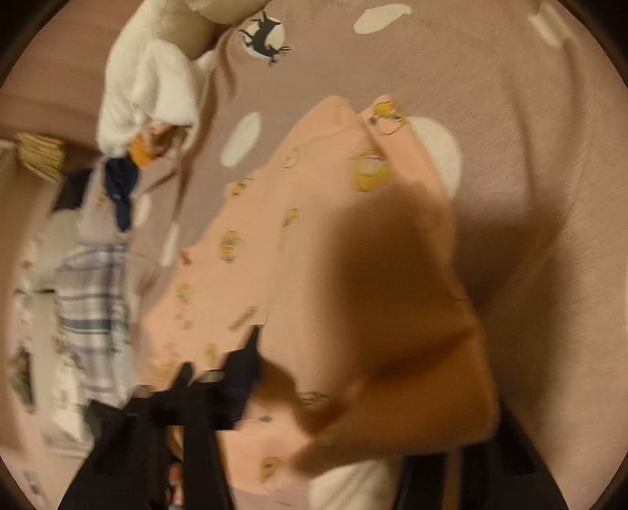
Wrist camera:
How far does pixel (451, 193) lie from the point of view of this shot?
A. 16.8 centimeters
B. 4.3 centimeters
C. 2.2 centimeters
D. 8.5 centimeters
D
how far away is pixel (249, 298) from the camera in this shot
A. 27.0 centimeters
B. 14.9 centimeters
B
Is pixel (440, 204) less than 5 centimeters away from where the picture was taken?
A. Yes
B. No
B
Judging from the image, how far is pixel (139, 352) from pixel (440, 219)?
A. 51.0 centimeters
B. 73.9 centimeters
A
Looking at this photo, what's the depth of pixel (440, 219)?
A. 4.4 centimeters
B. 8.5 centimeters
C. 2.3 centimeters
B
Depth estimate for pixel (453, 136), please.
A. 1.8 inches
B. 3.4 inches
B
